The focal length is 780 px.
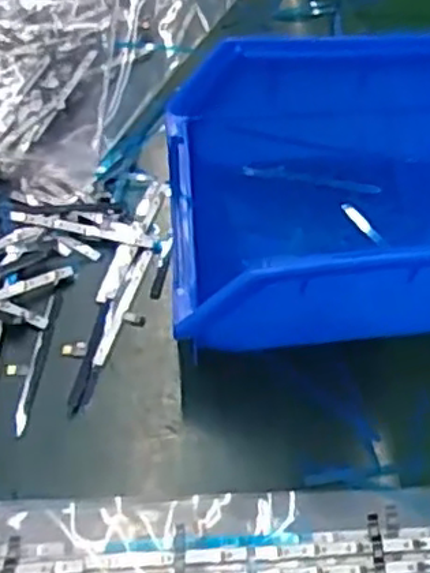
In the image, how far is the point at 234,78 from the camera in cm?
30.8

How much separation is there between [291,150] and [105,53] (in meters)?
0.109

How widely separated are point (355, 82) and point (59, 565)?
0.200 m

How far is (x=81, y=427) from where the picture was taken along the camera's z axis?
0.295 m

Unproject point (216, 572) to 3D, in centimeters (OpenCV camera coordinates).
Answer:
(0.2, 8.6, 26.6)

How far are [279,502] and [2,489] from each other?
90 millimetres

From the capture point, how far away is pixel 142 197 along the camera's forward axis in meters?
0.342

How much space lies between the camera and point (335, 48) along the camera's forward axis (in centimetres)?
29.9

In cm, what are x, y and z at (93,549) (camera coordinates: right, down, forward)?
(-3.6, 7.9, 26.9)

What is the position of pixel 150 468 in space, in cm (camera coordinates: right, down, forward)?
(-2.0, 6.0, 28.8)

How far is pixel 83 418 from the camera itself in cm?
29.7

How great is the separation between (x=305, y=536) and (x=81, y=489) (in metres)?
0.075

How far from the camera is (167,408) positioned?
29.9 centimetres

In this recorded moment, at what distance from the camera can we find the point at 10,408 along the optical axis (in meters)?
0.298

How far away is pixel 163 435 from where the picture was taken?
11.57 inches

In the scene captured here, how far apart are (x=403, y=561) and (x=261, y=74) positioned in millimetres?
181

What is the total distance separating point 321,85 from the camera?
311 mm

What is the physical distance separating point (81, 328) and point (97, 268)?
1.09 inches
